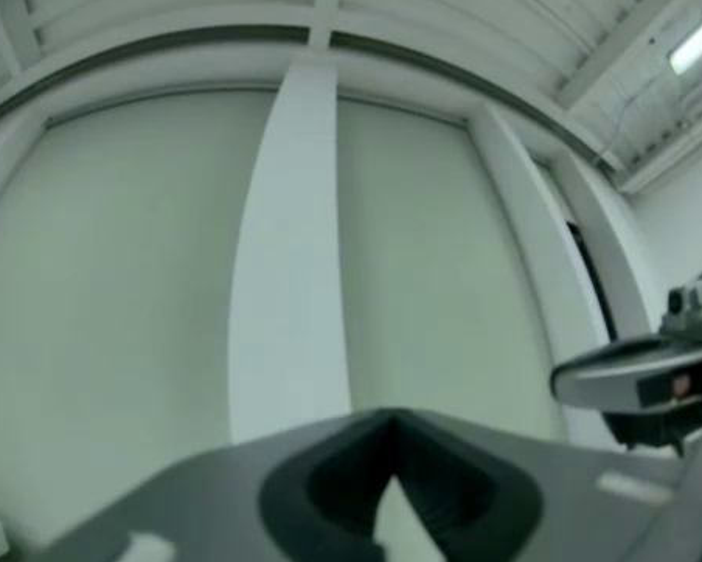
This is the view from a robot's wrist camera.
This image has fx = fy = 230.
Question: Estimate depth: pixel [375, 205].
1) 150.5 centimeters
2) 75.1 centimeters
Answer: 2

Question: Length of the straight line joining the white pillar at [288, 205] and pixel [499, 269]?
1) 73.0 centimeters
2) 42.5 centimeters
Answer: 1

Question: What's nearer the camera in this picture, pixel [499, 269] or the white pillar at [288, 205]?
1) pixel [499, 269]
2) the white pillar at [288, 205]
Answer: 2

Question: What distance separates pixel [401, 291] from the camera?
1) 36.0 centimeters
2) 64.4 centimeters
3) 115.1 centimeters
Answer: 2

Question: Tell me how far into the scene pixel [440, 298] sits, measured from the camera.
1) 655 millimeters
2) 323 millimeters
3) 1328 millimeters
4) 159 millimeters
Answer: 1

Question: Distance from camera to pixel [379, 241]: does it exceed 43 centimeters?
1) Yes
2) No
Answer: 1

